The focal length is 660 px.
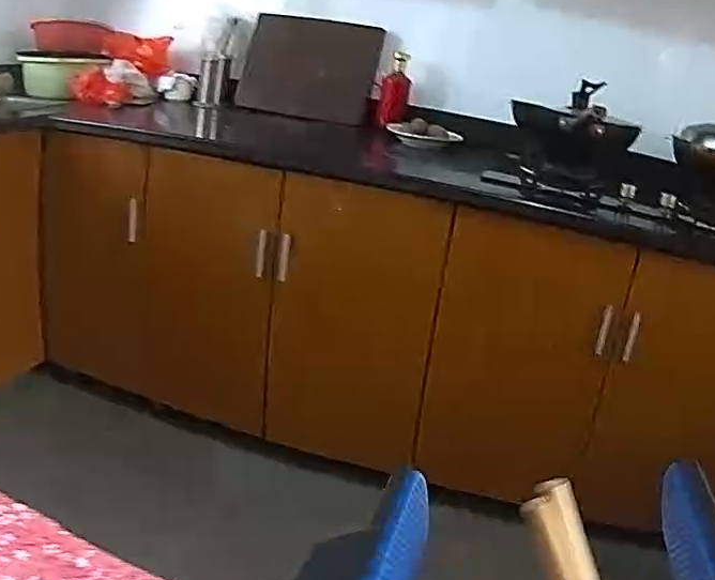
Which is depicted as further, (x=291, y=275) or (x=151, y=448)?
(x=151, y=448)

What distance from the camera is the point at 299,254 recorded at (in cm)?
144.5

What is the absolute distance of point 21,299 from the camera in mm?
1689

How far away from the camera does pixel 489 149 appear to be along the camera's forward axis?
1.732 meters

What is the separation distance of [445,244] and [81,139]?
98.2 cm

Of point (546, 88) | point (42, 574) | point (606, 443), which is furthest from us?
point (546, 88)

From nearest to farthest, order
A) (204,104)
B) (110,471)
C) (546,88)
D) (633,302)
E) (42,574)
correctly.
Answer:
(42,574) < (633,302) < (110,471) < (546,88) < (204,104)

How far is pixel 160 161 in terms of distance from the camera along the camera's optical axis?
150.5 centimetres

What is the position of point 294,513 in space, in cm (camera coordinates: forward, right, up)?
(144.2, -16.0, -49.6)

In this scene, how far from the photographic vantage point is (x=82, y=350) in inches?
69.62

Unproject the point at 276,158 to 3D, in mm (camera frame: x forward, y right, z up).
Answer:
(1412, -183, 279)

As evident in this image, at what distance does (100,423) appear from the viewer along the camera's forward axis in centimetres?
165.8

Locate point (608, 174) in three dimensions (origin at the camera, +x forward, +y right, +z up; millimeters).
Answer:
(1448, 576, 275)

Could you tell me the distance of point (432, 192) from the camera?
131.4 centimetres

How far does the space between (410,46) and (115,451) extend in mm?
1340

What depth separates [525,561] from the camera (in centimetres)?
134.3

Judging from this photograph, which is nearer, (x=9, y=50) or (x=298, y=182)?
(x=298, y=182)

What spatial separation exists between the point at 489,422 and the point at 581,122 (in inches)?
26.76

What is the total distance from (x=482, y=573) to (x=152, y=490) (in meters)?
0.768

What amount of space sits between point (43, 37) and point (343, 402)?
1478mm

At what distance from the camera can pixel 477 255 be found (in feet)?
4.319

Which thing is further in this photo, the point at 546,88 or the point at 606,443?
the point at 546,88

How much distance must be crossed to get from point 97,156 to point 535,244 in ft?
3.584
